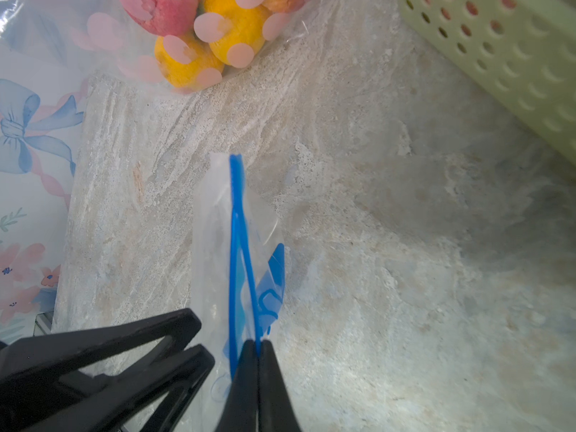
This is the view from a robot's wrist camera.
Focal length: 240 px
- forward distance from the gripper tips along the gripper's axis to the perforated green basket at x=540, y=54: 5.7 centimetres
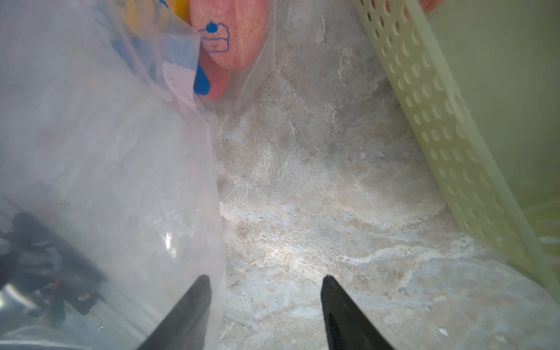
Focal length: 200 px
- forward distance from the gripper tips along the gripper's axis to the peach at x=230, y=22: 11.9 centimetres
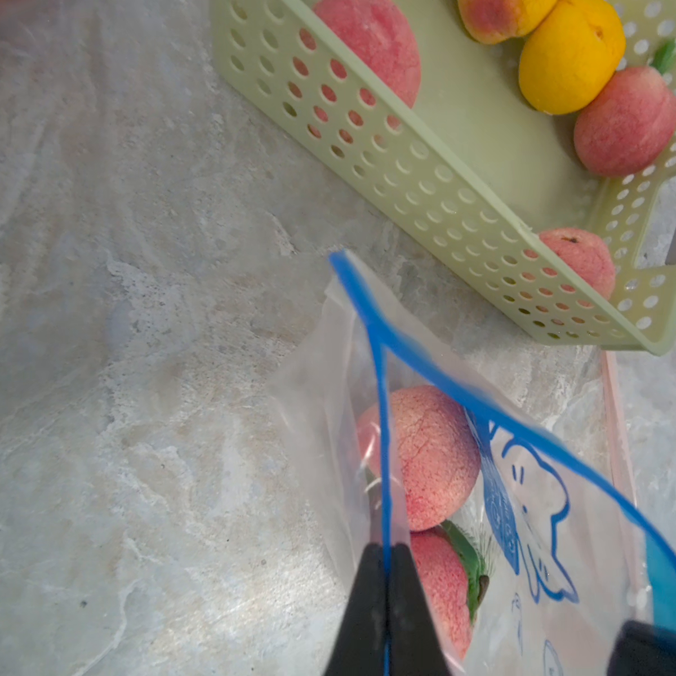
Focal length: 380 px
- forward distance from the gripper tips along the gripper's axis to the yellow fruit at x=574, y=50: 23.3 centimetres
